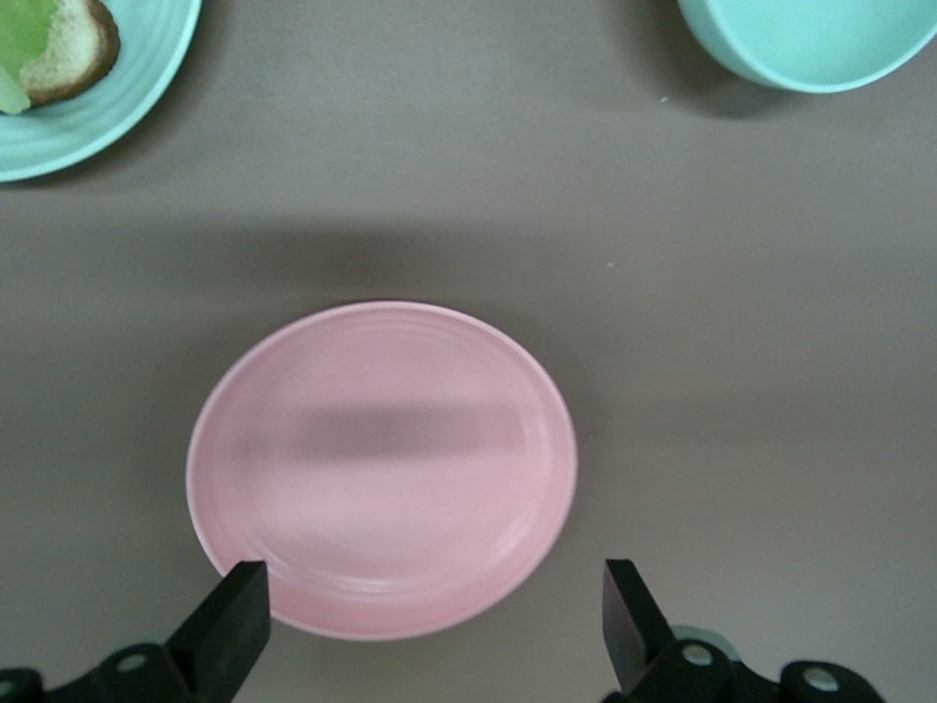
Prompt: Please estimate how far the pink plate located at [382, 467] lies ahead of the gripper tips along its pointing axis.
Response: Roughly 150 millimetres

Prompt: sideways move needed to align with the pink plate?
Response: 40 millimetres to the left

